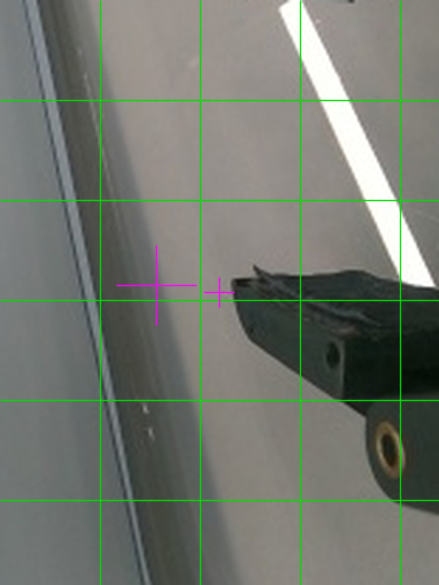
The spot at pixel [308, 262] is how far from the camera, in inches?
5.0 in.

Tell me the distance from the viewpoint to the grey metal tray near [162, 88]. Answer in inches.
6.1 in.

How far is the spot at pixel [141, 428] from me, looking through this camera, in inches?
5.8 in.

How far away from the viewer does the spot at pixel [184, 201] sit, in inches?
5.8 in.

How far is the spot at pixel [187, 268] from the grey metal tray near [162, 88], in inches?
1.9 in.

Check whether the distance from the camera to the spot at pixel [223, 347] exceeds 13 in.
No.

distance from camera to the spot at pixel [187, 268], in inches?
5.8 in.

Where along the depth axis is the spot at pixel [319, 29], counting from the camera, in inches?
5.1 in.

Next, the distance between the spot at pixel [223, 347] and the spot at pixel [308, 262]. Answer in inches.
1.1 in.

